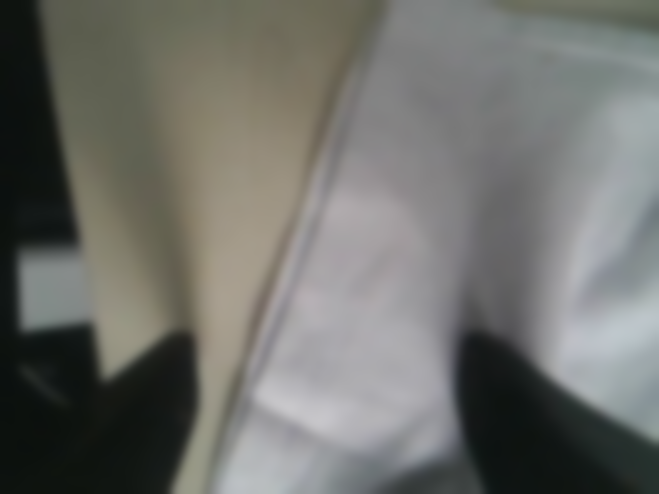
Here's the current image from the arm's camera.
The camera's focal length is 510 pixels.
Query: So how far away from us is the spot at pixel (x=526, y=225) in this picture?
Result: ~12.3 cm
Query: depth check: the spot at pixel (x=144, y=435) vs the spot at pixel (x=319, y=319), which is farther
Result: the spot at pixel (x=319, y=319)
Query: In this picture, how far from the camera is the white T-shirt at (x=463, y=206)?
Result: ~12.7 cm
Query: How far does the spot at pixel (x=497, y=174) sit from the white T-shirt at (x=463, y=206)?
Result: ~1.1 cm
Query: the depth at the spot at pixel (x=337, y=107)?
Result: ~12.5 cm
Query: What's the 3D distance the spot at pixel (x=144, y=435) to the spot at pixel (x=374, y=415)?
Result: ~6.0 cm
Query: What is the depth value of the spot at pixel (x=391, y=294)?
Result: ~12.9 cm
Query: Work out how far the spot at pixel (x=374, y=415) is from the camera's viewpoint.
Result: ~12.9 cm
